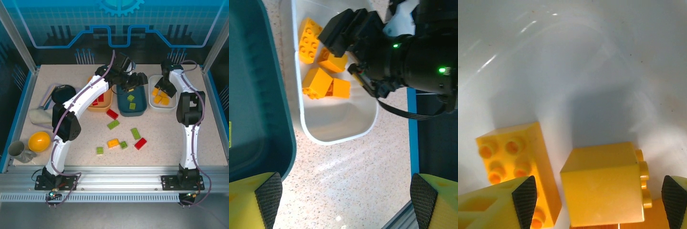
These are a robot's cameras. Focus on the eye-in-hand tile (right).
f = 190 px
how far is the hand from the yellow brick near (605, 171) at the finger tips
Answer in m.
0.010 metres

